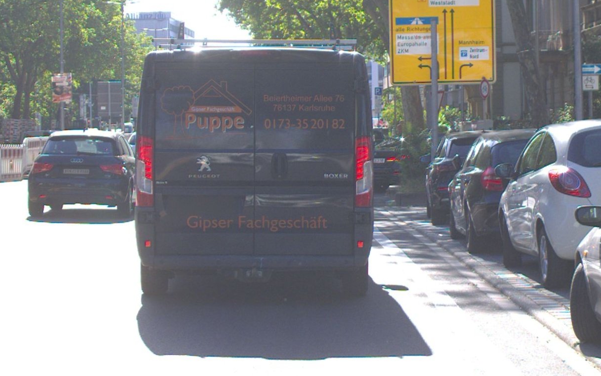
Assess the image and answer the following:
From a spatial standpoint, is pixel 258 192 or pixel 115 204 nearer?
pixel 258 192

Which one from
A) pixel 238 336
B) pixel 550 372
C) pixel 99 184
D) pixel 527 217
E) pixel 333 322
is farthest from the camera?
pixel 99 184

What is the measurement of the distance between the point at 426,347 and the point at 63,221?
1513 cm

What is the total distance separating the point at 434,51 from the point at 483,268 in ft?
120

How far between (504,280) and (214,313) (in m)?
3.84

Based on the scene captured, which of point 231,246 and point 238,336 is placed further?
point 231,246

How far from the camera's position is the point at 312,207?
548 inches

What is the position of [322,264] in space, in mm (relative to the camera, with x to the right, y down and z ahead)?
(182, 627, 13996)

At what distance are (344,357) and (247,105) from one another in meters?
3.08

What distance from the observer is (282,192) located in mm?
13925

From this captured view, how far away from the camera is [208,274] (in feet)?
45.7

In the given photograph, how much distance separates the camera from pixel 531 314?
14008mm

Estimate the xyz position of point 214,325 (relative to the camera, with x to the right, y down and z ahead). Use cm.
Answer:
(-66, 105, 1315)

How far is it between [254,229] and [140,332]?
180cm

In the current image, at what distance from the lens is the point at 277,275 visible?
544 inches

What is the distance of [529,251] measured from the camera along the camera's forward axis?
1750cm

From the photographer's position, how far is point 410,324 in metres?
13.3

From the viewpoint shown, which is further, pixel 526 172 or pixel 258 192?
pixel 526 172

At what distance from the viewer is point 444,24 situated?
54176 mm

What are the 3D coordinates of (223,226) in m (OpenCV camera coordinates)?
(-0.63, 0.32, 13.92)

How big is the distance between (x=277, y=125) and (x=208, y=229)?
1.01 meters

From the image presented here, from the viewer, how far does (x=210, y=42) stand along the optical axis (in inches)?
559

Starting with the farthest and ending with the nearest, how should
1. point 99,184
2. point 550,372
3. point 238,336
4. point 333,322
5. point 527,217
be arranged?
point 99,184
point 527,217
point 333,322
point 238,336
point 550,372
